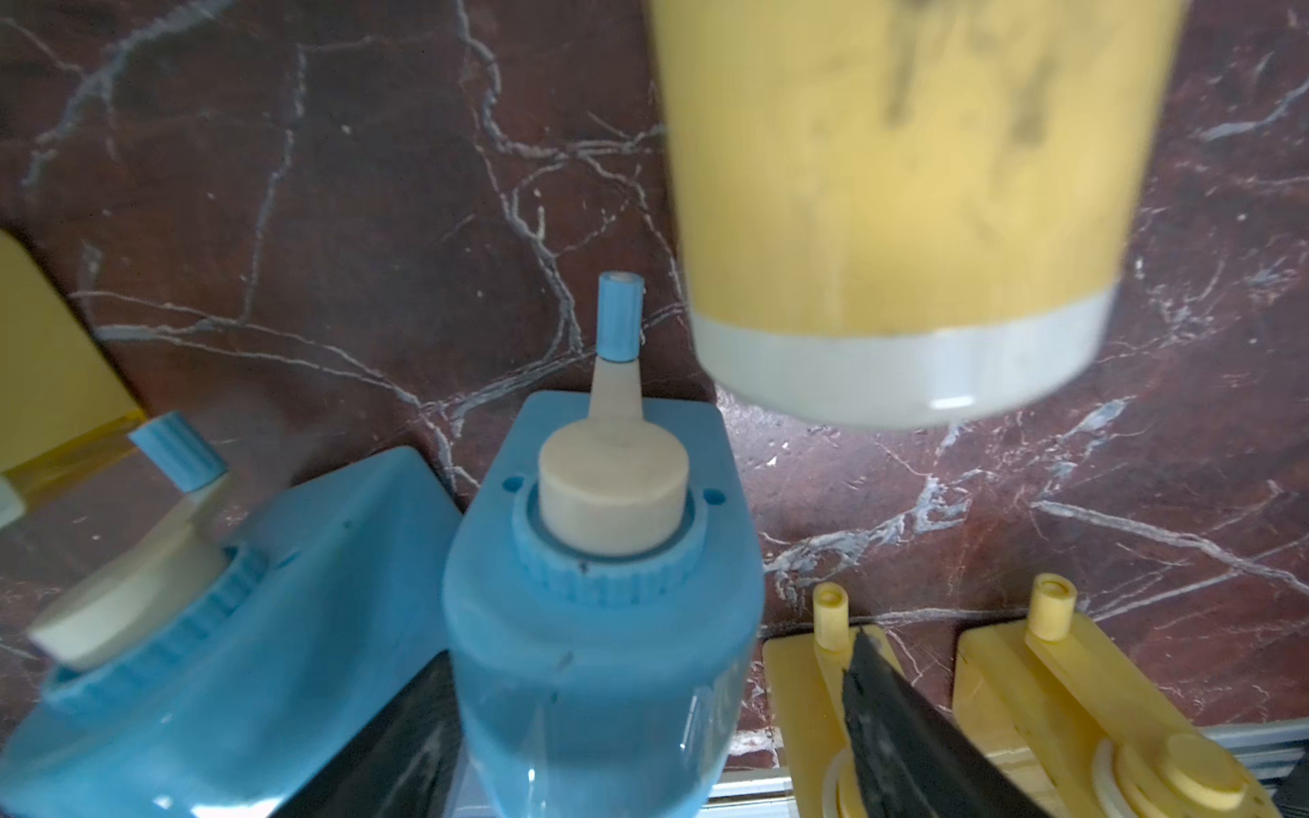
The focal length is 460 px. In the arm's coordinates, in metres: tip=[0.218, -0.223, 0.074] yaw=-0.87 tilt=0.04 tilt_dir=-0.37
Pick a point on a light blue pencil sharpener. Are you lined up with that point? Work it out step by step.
Light blue pencil sharpener: pixel (607, 569)
Going straight down, the gripper lands at: (654, 667)
Offset right in the image ≈ -0.007 m
Offset up in the image ≈ 0.036 m
Image right, in the arm's axes = (cos(yaw), sin(yaw)) = (cos(-0.87), sin(-0.87)) = (0.645, -0.764)
Image up, in the arm's axes = (-sin(yaw), cos(yaw)) = (0.764, 0.645)
Move = offset right × image right + offset up × image up = -0.007 × (0.645, -0.764) + 0.036 × (0.764, 0.645) = (0.023, 0.029) m
New position = tip + move = (0.218, -0.223) + (0.023, 0.029) = (0.241, -0.194) m
Distance to move = √(0.023² + 0.029²) = 0.037 m
Lined up (within 0.02 m)? 0.037 ≥ 0.02, so no
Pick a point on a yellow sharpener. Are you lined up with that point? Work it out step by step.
Yellow sharpener: pixel (1061, 711)
Going straight down, the gripper lands at: (654, 667)
Offset right in the image ≈ 0.131 m
Offset up in the image ≈ -0.058 m
Image right, in the arm's axes = (cos(yaw), sin(yaw)) = (cos(-0.87), sin(-0.87)) = (0.645, -0.764)
Image up, in the arm's axes = (-sin(yaw), cos(yaw)) = (0.764, 0.645)
Move = offset right × image right + offset up × image up = 0.131 × (0.645, -0.764) + (-0.058) × (0.764, 0.645) = (0.040, -0.137) m
New position = tip + move = (0.218, -0.223) + (0.040, -0.137) = (0.258, -0.360) m
Distance to move = √(0.040² + (-0.137)²) = 0.143 m
Lined up (within 0.02 m)? 0.143 ≥ 0.02, so no
